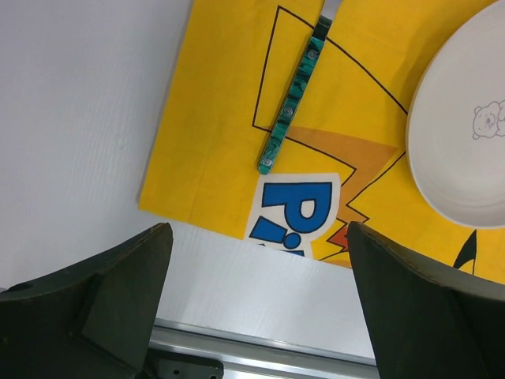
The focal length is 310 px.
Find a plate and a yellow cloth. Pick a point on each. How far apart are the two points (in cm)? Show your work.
Plate: pixel (456, 114), depth ~ 27.3 cm
Yellow cloth: pixel (242, 47), depth ~ 23.8 cm
Difference in the image plane ~ 19.5 cm
Depth difference = 27.3 - 23.8 = 3.5 cm
Straight-line distance = sqrt(difference in the image plane**2 + depth difference**2) = sqrt(19.5**2 + 3.5**2) = 19.8 cm
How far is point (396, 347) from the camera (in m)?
0.10
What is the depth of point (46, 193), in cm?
25.7
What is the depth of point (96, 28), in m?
0.22
